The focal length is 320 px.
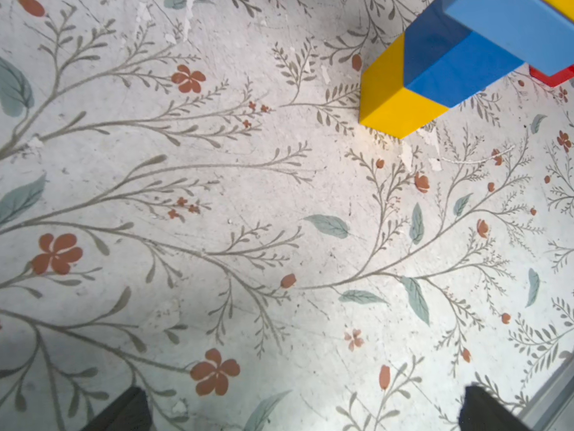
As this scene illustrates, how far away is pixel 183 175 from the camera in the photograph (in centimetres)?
14.6

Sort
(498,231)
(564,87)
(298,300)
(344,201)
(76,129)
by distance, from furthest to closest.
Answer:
(564,87) > (498,231) > (344,201) > (298,300) > (76,129)

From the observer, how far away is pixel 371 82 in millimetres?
186

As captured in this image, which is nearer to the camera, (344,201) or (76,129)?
(76,129)

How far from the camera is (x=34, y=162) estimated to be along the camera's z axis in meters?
0.13

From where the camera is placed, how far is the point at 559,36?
0.12 metres

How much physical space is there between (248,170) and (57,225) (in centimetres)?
7.9

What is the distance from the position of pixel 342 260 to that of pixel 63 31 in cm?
15.5

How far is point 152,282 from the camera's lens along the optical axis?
0.13 m

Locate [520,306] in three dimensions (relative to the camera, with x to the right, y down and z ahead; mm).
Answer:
(161, 59, 216)

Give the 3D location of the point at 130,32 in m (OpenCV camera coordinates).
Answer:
(-0.069, -0.076, 0.149)

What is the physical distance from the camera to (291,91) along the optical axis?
176 millimetres

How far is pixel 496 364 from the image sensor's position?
19.8 centimetres

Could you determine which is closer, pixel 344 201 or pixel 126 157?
pixel 126 157

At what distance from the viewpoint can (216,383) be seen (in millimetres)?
136

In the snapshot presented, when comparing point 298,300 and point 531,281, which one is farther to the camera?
point 531,281

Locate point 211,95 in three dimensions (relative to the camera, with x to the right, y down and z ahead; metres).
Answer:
(-0.036, -0.054, 0.158)

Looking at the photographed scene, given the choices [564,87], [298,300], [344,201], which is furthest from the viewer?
[564,87]

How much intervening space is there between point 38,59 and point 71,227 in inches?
2.52

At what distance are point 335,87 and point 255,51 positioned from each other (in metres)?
0.05

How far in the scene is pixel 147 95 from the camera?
5.78 inches

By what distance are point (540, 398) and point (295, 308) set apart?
18.8cm

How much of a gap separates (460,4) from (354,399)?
6.43 inches
